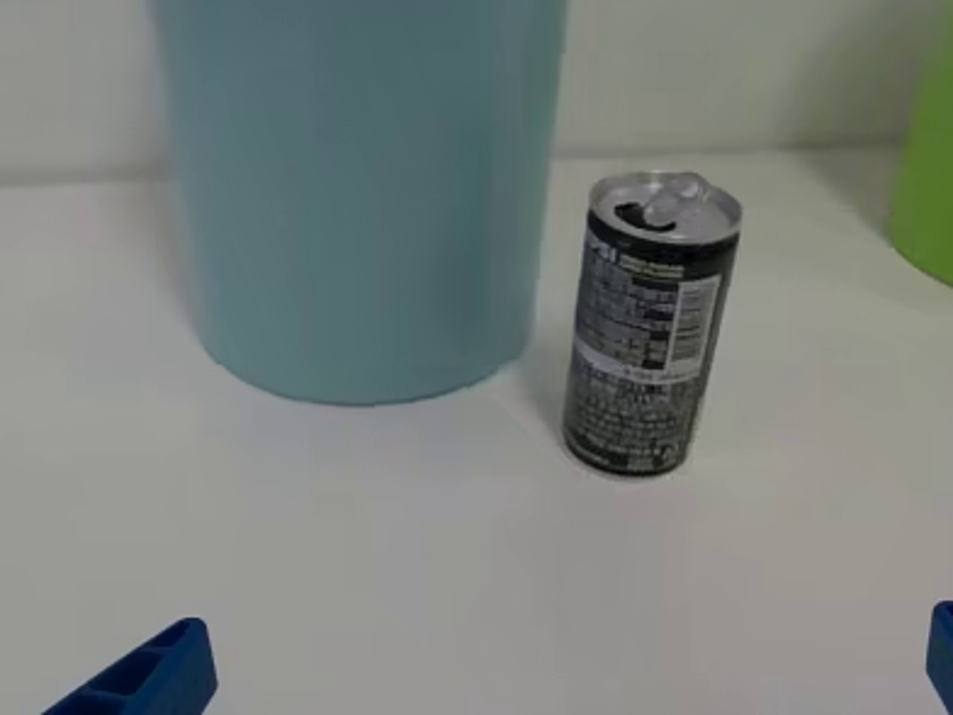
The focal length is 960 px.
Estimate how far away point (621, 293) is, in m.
0.317
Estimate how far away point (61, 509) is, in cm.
32.0
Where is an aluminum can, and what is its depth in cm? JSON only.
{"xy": [652, 324], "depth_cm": 31.9}
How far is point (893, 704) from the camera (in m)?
0.280
